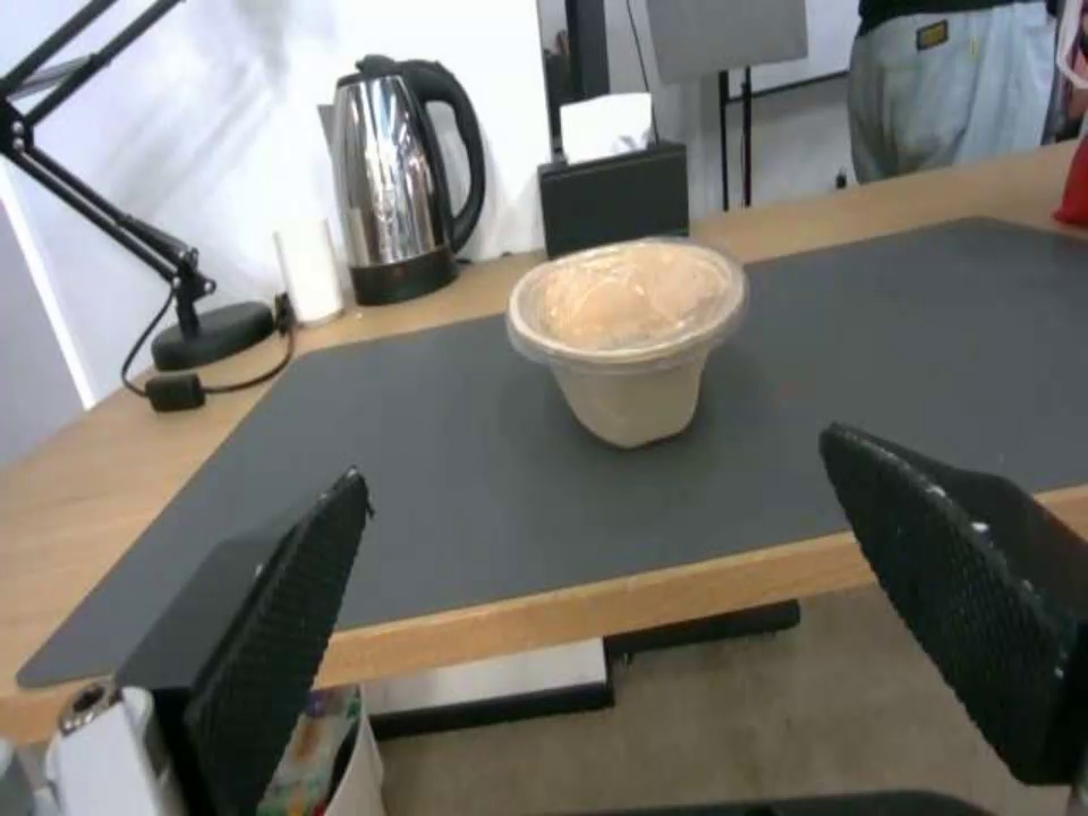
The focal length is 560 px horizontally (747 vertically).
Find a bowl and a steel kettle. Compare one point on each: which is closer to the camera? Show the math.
Bowl: pixel (629, 319), depth ≈ 41.3 cm
Steel kettle: pixel (406, 230), depth ≈ 71.6 cm
Compare the depths: 41.3 < 71.6
Closer: bowl
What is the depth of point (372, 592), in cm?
26.2
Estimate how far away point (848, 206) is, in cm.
74.8
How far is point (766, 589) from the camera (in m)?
0.235
